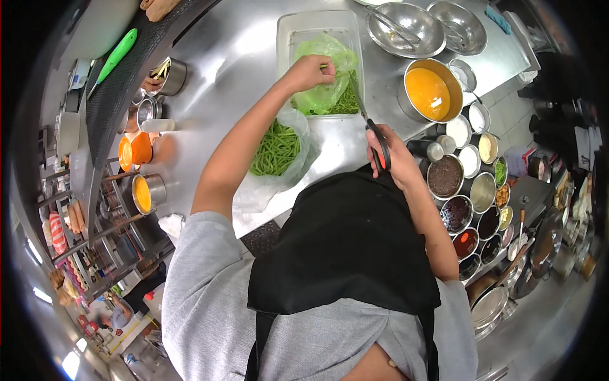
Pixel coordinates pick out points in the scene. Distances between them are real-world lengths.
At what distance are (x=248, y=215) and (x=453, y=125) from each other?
0.83 metres

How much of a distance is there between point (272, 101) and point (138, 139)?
0.86 m

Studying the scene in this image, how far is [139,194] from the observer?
701 mm

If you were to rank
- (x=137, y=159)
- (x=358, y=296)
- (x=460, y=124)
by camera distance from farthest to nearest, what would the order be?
1. (x=137, y=159)
2. (x=460, y=124)
3. (x=358, y=296)

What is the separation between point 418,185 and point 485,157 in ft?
1.73

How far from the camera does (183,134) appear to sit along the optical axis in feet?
2.29

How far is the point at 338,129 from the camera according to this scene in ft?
1.95

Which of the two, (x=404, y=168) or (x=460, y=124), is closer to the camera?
(x=404, y=168)

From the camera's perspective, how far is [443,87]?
443 millimetres

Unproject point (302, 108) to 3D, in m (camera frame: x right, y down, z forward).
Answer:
(-0.019, -0.258, 0.540)

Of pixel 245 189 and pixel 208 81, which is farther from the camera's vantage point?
pixel 208 81

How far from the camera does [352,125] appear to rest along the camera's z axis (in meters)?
0.58

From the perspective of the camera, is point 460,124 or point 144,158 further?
point 144,158

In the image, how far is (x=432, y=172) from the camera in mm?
551

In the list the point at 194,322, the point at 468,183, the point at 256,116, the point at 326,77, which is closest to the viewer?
the point at 194,322

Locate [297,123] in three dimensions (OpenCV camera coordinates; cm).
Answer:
(-2.9, -17.0, 44.4)

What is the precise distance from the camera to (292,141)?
54.7 cm

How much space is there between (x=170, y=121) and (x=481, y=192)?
1.37 m

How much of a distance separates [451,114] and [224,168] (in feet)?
2.08

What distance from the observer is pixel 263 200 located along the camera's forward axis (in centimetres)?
53.9

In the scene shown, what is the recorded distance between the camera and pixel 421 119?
1.677 feet

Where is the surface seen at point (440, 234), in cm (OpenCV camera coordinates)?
(26.5, 7.9, 32.5)

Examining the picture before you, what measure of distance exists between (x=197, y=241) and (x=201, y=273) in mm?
54
